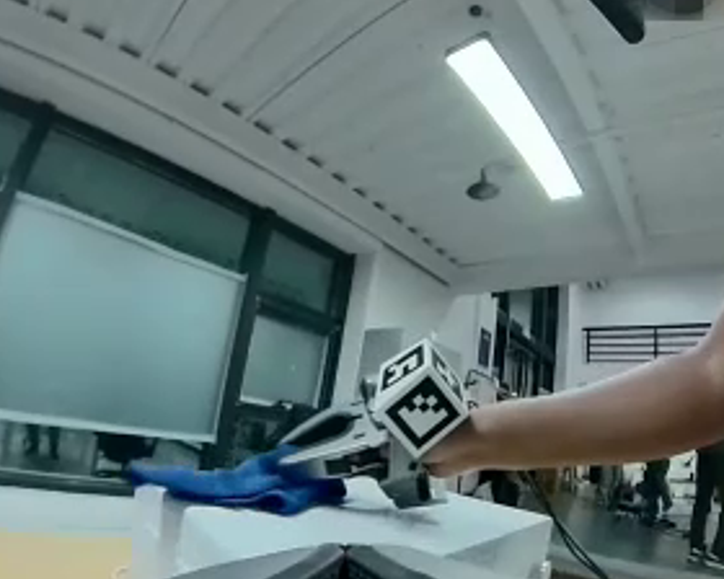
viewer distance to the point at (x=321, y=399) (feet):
10.8
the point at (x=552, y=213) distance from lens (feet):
10.1
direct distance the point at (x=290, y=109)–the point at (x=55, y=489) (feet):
9.3
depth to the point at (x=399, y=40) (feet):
6.2
